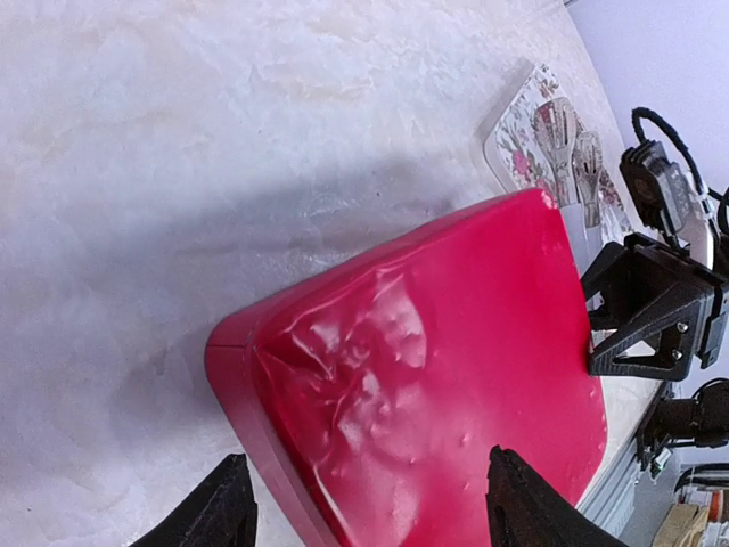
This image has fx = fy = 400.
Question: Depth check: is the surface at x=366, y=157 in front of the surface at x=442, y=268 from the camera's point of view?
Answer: nope

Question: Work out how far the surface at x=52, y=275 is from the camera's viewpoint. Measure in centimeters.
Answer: That's 12.1 cm.

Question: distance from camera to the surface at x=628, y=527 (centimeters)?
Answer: 38.9 cm, roughly.

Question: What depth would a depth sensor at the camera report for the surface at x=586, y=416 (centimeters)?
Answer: It's roughly 20.0 cm from the lens.

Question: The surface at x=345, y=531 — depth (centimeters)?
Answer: Its depth is about 10.6 cm.

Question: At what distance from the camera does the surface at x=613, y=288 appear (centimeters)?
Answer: About 24.4 cm.

